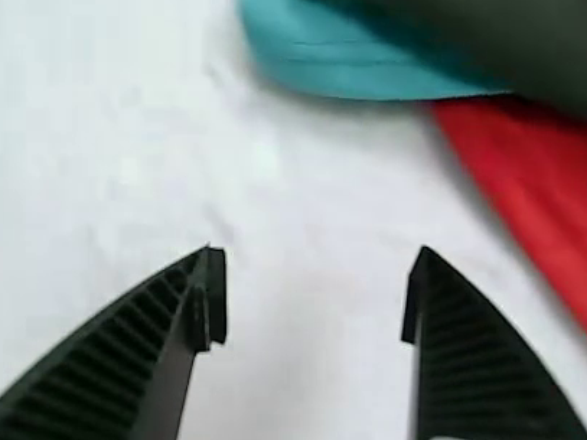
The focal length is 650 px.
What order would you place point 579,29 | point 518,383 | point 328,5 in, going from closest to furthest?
point 518,383 < point 579,29 < point 328,5

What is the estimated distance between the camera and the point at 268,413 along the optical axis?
8.26 inches

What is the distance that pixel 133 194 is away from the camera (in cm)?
25.2

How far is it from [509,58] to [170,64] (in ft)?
0.460

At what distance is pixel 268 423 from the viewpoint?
20.9 centimetres

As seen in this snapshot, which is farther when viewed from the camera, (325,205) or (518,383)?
(325,205)

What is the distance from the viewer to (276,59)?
0.212 m

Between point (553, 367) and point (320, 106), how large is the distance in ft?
0.354

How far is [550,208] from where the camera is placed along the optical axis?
183mm

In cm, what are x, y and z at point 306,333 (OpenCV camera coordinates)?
(0.4, 3.6, 21.0)

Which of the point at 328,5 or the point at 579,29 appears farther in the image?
the point at 328,5

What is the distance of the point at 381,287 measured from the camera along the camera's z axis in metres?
0.204

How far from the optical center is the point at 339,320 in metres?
0.207

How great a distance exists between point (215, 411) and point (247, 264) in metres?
0.049

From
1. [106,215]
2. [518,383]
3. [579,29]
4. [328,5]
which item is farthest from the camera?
[106,215]

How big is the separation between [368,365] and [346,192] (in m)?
0.055

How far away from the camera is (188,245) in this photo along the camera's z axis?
23.6cm

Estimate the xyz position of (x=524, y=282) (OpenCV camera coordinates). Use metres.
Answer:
(0.064, 0.017, 0.187)

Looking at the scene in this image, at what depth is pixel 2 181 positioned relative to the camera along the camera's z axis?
11.18 inches

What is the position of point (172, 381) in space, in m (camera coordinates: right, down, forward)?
(-0.020, 0.027, 0.108)

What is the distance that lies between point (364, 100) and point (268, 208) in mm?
49

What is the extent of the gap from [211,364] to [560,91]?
5.37 inches

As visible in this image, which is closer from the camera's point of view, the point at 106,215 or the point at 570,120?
the point at 570,120
